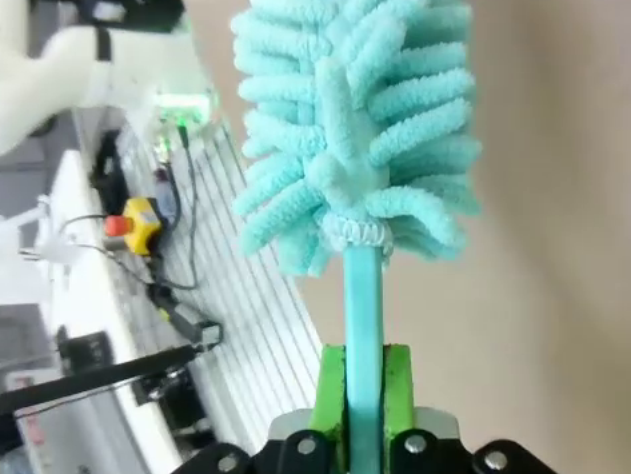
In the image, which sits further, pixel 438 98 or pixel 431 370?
pixel 431 370

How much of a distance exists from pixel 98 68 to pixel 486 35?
0.509 meters

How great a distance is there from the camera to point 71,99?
58.0 centimetres

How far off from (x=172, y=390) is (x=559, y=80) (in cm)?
78.1

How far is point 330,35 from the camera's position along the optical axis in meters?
0.115

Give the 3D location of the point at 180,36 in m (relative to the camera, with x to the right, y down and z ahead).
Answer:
(-0.213, -0.309, 0.687)

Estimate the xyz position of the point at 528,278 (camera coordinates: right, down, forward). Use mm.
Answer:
(132, 26, 278)

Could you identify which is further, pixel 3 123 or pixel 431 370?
pixel 3 123

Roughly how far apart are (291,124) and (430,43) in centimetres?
4.1

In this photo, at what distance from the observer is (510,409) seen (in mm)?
293

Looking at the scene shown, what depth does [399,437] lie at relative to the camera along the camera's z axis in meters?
0.099

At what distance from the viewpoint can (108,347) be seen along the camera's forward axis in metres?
0.859

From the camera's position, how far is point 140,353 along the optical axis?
817 millimetres

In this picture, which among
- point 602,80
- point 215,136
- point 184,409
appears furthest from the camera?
point 184,409

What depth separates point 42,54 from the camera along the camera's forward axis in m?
0.534

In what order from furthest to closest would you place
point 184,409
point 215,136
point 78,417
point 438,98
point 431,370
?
1. point 78,417
2. point 184,409
3. point 215,136
4. point 431,370
5. point 438,98

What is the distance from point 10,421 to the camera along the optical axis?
136.0 centimetres

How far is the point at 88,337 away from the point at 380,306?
34.58 inches

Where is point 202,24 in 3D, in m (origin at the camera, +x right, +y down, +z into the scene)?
(-0.129, -0.234, 0.491)

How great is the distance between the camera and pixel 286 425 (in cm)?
10.9

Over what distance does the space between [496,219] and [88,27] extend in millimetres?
591

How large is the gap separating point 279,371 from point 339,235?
599mm

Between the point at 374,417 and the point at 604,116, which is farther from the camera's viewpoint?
the point at 604,116
